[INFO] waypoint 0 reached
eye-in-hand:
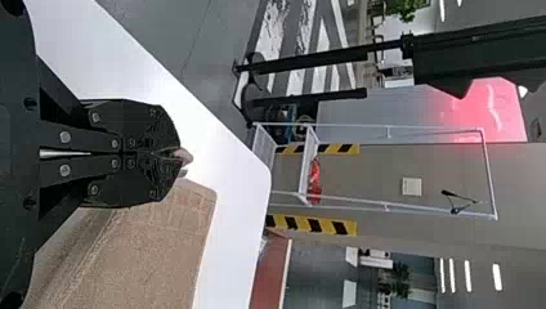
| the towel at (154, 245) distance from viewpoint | 33 cm |
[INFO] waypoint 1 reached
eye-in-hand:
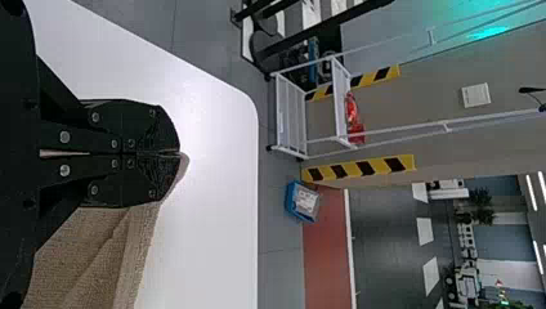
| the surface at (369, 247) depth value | 317 cm |
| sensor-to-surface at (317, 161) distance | 206 cm |
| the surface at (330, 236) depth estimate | 242 cm |
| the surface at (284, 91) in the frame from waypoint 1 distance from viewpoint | 199 cm |
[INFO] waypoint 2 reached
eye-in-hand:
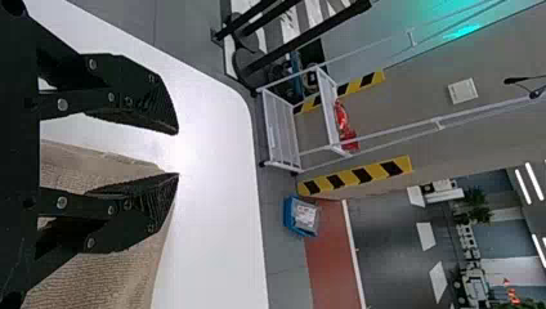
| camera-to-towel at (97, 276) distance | 19 cm |
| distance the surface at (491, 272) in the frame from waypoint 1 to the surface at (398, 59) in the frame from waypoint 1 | 1331 cm |
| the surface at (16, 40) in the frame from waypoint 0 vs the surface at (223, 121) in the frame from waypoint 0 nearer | the surface at (16, 40) in the frame from waypoint 0 |
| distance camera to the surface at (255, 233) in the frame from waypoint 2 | 35 cm |
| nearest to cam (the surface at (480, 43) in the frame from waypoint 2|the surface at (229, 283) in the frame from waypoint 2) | the surface at (229, 283) in the frame from waypoint 2 |
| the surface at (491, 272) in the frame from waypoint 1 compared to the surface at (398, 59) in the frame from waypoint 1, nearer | the surface at (398, 59) in the frame from waypoint 1 |
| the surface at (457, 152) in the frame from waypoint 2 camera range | 152 cm |
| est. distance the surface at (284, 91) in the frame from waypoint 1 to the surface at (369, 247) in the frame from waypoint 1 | 218 cm |
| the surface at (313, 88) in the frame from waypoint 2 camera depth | 219 cm |
